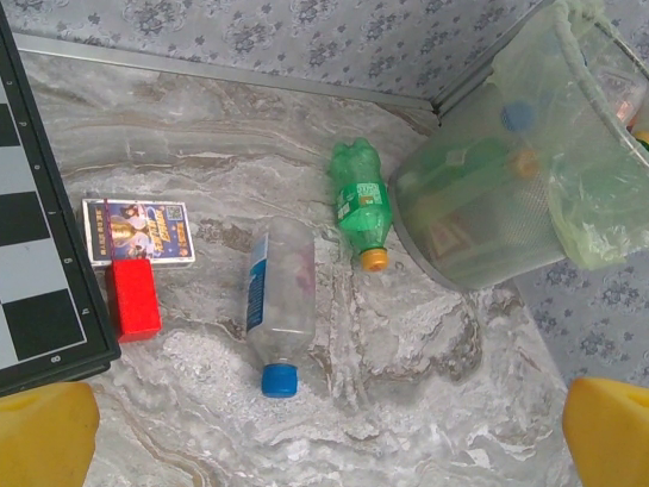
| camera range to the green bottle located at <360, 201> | 521 millimetres |
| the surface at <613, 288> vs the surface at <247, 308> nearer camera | The surface at <247, 308> |
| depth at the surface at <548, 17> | 443 millimetres |
